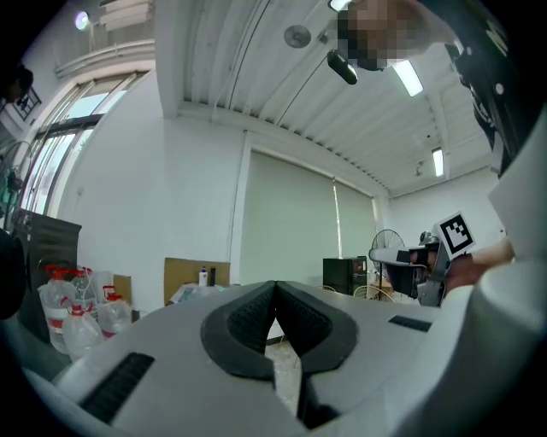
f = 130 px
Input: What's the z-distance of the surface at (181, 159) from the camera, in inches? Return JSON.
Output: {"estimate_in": 45}
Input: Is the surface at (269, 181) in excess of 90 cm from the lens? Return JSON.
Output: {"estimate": true}
